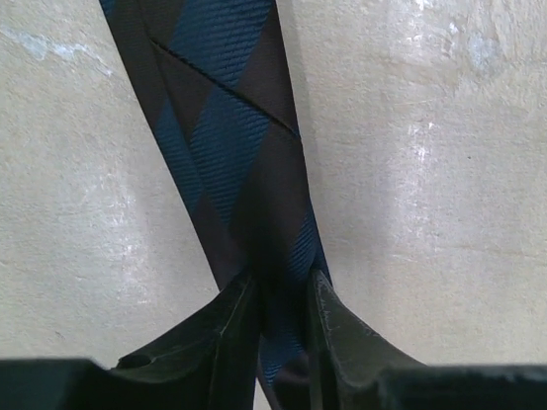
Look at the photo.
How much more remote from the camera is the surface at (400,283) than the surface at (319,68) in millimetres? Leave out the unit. 32
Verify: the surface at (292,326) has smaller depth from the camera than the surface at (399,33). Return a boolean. false
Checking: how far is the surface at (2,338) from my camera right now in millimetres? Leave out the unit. 163
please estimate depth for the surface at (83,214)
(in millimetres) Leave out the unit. 145
